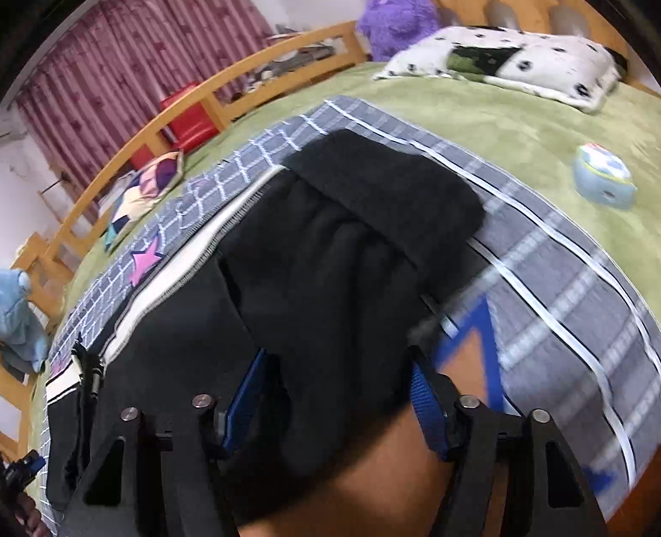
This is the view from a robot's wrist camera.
- What depth would a depth sensor at the camera report for pixel <160, 393>?
1. 56cm
2. 29cm
3. 15cm
- 3
- How far is pixel <428, 194> to pixel <546, 221>?
1. 5cm
2. 7cm
- 2
- For this photo, is pixel <332, 439> or pixel <428, 194> closer to the camera?
1. pixel <332, 439>
2. pixel <428, 194>
- 1
- Give me the depth of pixel <546, 221>.
1. 25cm
2. 11cm
3. 38cm
4. 17cm
- 2
- So how far away from us is pixel <496, 303> in this picture?
1. 6cm
2. 3cm
3. 2cm
4. 11cm
- 4
- Distance from camera: which is greater, pixel <530, 221> or pixel <416, 360>?
1. pixel <530, 221>
2. pixel <416, 360>
- 1
